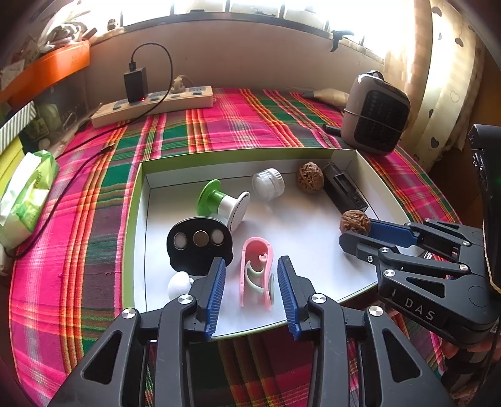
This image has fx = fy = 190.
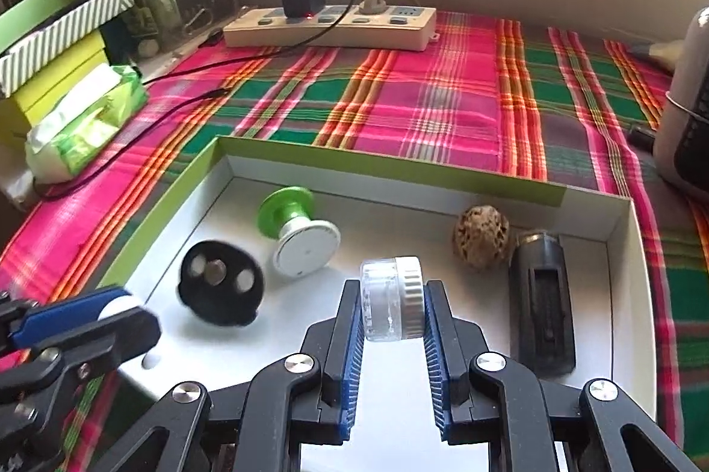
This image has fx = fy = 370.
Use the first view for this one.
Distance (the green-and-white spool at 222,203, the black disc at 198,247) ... 3.7 centimeters.
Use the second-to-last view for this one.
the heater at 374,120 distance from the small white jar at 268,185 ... 22.4 centimeters.
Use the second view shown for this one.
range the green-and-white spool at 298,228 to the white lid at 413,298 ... 7.2 centimeters.
